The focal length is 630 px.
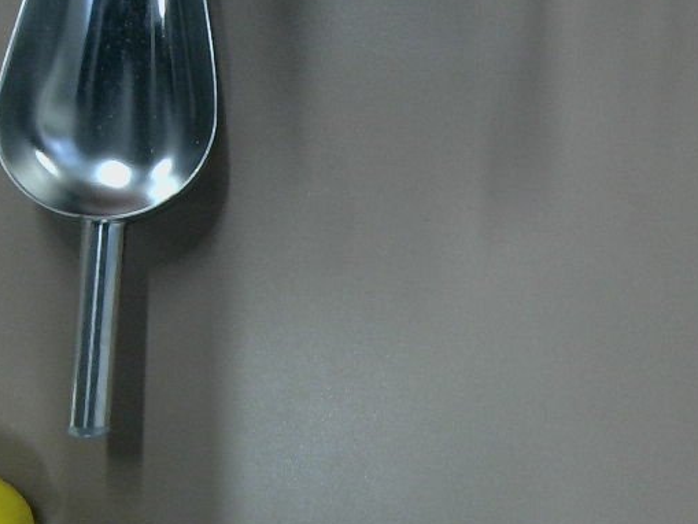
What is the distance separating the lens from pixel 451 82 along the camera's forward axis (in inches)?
12.39

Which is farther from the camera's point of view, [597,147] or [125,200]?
[597,147]

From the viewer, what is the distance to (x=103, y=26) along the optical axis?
0.281 meters

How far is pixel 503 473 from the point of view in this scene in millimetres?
337

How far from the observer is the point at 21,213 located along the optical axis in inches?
12.37

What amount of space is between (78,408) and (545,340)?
0.741ft

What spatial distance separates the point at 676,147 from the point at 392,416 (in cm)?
20.2

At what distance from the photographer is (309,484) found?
335mm

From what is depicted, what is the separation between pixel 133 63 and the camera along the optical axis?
0.938 feet

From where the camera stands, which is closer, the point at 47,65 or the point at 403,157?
the point at 47,65

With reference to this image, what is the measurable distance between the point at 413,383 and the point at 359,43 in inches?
6.88

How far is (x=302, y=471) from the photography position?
334 mm

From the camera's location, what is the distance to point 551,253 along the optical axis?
325 mm

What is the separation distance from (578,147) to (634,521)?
0.671 ft

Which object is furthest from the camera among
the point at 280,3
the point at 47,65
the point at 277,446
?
the point at 277,446

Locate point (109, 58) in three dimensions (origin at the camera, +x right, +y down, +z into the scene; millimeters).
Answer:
(-106, -90, 283)

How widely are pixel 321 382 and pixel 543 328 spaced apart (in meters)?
0.119

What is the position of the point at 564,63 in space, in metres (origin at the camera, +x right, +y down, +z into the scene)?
(0.108, -0.100, 0.315)

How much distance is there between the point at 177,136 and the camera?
0.954 feet

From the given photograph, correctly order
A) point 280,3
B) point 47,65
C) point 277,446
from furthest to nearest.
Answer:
point 277,446 > point 280,3 > point 47,65

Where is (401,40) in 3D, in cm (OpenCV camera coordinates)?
(2.6, -11.0, 31.2)

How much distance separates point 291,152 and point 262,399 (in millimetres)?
127
